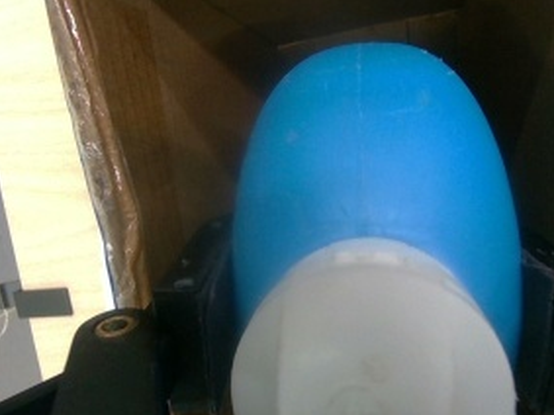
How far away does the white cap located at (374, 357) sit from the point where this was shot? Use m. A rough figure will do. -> Estimated at 0.05 m.
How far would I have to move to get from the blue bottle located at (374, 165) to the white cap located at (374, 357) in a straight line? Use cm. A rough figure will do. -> That's roughly 3 cm.
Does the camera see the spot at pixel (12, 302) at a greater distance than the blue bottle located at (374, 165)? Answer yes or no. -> Yes
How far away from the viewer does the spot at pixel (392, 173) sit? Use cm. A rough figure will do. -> It's about 7 cm away.
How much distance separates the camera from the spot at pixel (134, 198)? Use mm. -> It's about 92 mm away.
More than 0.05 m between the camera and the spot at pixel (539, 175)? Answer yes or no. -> Yes
